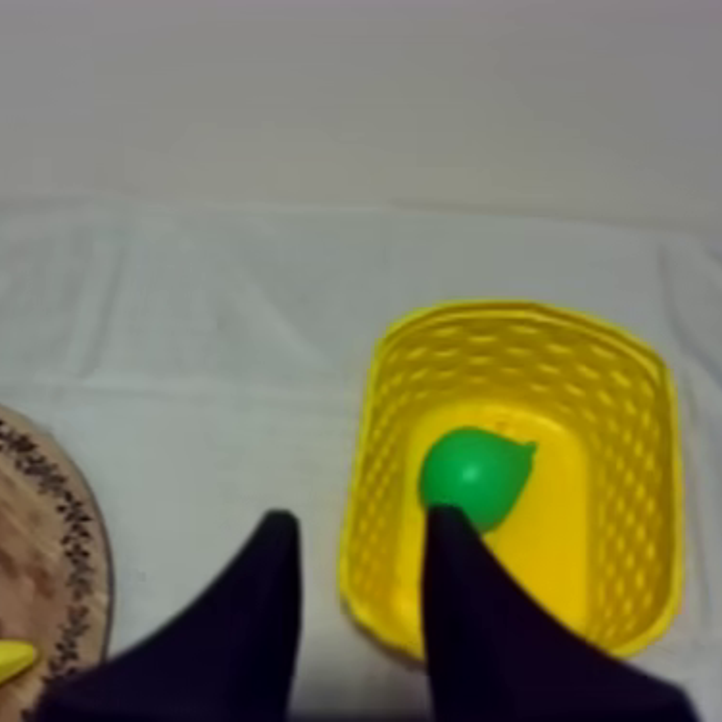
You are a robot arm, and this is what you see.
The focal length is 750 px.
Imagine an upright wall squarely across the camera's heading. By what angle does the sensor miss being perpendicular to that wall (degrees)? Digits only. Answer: 31
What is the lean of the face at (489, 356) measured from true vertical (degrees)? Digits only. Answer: 5
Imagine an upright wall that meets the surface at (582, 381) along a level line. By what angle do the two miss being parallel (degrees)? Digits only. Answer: 9
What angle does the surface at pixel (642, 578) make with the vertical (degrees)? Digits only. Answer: 10
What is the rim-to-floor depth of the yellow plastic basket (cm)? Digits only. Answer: 10.3
